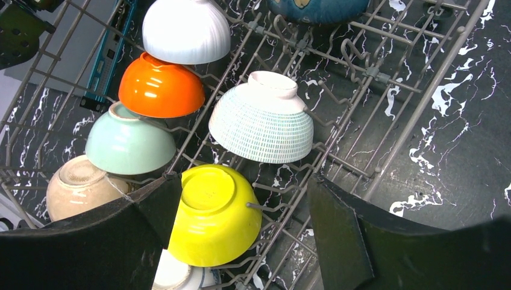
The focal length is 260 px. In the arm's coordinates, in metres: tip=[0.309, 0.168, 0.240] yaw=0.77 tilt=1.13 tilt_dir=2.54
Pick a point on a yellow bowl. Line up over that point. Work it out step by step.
Yellow bowl: pixel (217, 225)
Going straight down, the gripper lands at: (312, 193)
Offset right in the picture ≈ -0.065 m
Offset up in the picture ≈ -0.034 m
Picture right, in the arm's axes = (cos(yaw), sin(yaw)) = (cos(0.77), sin(0.77)) = (0.718, 0.696)
Picture up, in the arm's axes = (-sin(yaw), cos(yaw)) = (-0.696, 0.718)
Move = offset right × picture right + offset up × picture up = -0.065 × (0.718, 0.696) + (-0.034) × (-0.696, 0.718) = (-0.023, -0.070) m
Goal = tip + move = (0.309, 0.168) + (-0.023, -0.070) = (0.286, 0.098) m
Distance to move = √((-0.023)² + (-0.070)²) = 0.074 m
Lined up already (within 0.02 m)? 0.074 ≥ 0.02, so no
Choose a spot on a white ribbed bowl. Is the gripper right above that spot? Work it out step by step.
White ribbed bowl: pixel (185, 26)
Going straight down, the gripper lands at: (312, 193)
Offset right in the picture ≈ -0.119 m
Offset up in the picture ≈ 0.196 m
Picture right, in the arm's axes = (cos(yaw), sin(yaw)) = (cos(0.77), sin(0.77)) = (0.718, 0.696)
Picture up, in the arm's axes = (-sin(yaw), cos(yaw)) = (-0.696, 0.718)
Move = offset right × picture right + offset up × picture up = -0.119 × (0.718, 0.696) + 0.196 × (-0.696, 0.718) = (-0.222, 0.058) m
Goal = tip + move = (0.309, 0.168) + (-0.222, 0.058) = (0.087, 0.226) m
Distance to move = √((-0.222)² + 0.058²) = 0.229 m
Lined up (within 0.02 m)? 0.229 ≥ 0.02, so no
